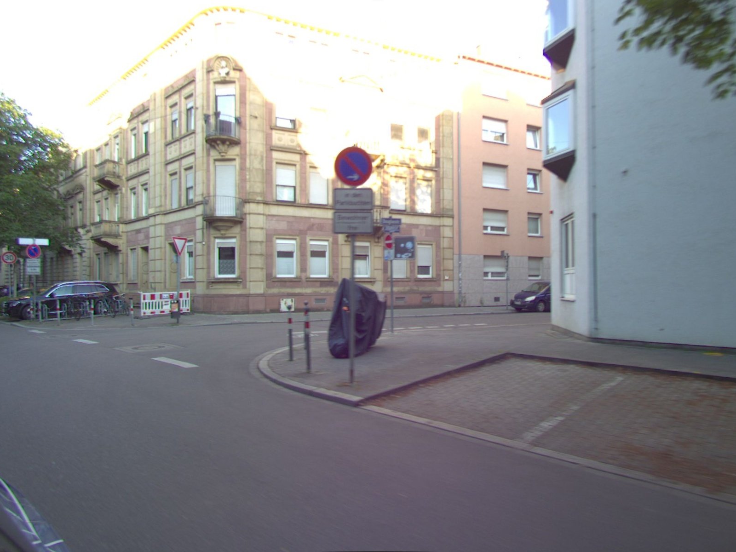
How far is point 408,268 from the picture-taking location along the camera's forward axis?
25.0m

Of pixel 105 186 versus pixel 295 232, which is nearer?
pixel 295 232

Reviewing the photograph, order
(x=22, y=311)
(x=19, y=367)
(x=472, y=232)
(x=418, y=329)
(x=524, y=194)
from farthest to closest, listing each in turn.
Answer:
(x=524, y=194) → (x=472, y=232) → (x=22, y=311) → (x=418, y=329) → (x=19, y=367)

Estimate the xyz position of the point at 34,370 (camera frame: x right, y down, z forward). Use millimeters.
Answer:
(-5713, 1568, 8037)

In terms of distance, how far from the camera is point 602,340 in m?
9.74

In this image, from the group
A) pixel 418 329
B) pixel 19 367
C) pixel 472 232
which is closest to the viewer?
pixel 19 367

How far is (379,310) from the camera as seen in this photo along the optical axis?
9917 mm

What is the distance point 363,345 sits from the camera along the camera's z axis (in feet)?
29.6

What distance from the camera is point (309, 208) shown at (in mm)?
22723

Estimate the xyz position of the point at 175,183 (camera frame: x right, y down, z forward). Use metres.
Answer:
(-9.96, -4.67, 24.19)

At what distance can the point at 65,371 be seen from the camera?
26.3 ft

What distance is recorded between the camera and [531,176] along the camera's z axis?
30.6m

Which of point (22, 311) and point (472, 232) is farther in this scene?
point (472, 232)

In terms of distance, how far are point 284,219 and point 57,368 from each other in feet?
48.1

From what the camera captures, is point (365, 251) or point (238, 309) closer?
point (238, 309)

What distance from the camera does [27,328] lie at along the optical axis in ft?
59.2

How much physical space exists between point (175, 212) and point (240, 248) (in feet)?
16.3

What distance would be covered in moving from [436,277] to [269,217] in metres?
9.76

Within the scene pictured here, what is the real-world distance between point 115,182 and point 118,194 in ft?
2.27

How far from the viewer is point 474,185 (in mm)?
26835

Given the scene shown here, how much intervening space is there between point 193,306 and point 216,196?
204 inches

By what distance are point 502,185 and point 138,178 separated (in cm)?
2171

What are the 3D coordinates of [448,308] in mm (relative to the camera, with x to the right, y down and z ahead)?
(4554, 1781, 25704)
